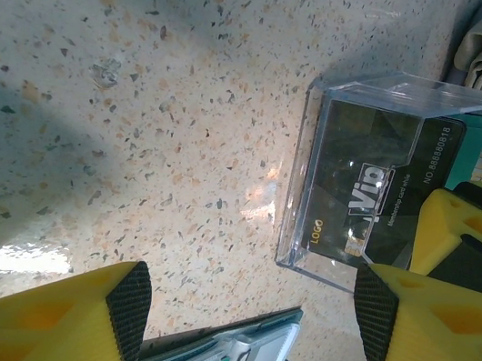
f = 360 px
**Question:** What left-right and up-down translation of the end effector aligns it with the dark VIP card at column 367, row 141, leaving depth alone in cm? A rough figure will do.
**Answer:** Right 5 centimeters and up 0 centimeters

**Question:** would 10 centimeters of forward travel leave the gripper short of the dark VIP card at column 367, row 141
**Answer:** Nope

